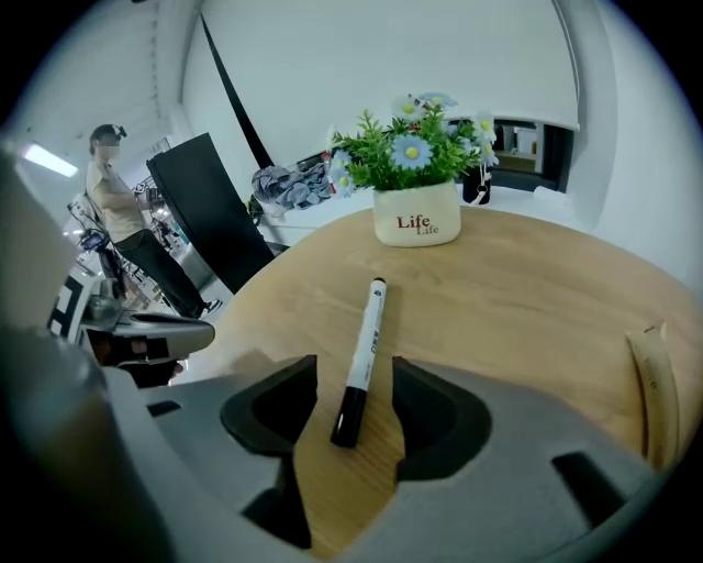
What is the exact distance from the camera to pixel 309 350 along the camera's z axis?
0.147 meters

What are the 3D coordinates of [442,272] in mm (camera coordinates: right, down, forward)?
(98, -5, 171)

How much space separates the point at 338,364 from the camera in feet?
0.425

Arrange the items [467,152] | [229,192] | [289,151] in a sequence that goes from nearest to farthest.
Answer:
1. [467,152]
2. [229,192]
3. [289,151]

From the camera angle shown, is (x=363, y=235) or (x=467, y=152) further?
(x=363, y=235)

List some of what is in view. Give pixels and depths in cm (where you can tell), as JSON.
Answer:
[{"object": "white flower pot", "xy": [414, 227], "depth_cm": 19.5}, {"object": "marker", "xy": [369, 330], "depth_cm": 13.2}, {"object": "stick", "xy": [649, 385]}]

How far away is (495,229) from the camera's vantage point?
0.196 m

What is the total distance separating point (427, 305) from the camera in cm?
14.7

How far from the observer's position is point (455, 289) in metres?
0.150

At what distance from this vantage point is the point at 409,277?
0.180 metres

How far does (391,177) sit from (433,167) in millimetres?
46

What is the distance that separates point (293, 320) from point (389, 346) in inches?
4.37

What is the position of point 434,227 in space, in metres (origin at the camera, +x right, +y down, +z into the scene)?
(0.100, -0.062, 0.189)

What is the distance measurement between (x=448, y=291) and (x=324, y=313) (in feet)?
0.428

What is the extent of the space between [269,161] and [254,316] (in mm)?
1503

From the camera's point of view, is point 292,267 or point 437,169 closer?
point 437,169

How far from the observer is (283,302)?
208 mm

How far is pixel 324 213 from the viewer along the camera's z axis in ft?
2.377
